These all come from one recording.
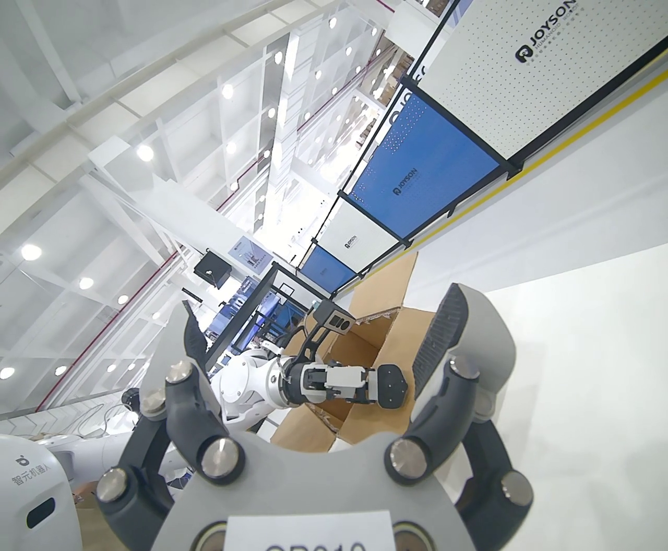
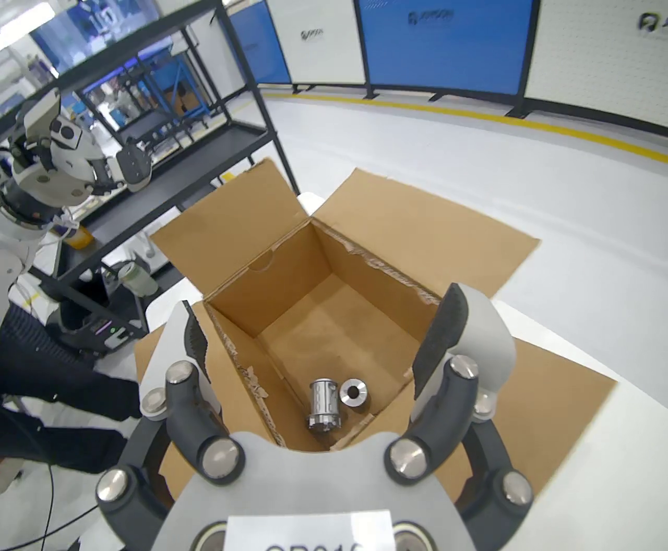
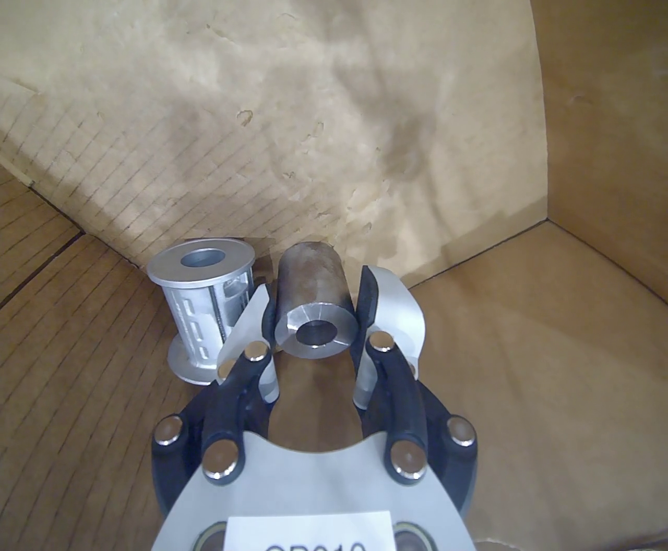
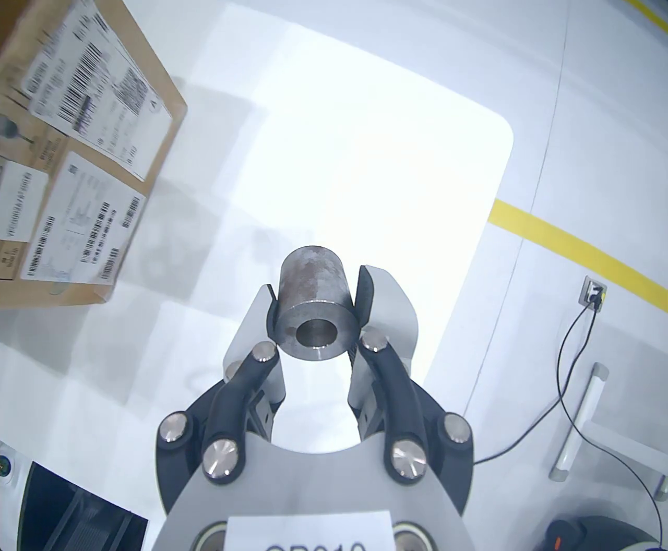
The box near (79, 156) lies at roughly 6.9 in from the camera.
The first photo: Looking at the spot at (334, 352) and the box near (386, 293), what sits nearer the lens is the box near (386, 293).
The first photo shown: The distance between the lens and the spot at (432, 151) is 94.8 in.
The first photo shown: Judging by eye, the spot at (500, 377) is 3.0 in from the camera.
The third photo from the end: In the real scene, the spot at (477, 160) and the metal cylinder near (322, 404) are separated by 73.1 in, point to point.
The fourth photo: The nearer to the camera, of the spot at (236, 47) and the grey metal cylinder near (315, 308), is the grey metal cylinder near (315, 308).
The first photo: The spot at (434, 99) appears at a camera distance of 81.1 in.
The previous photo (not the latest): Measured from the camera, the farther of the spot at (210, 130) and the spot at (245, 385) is the spot at (210, 130).
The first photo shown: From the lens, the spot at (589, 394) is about 10.0 in away.
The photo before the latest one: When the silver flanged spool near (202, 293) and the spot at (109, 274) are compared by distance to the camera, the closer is the silver flanged spool near (202, 293).
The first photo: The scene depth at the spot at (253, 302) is 46.8 in.
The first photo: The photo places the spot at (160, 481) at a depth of 2.5 in.
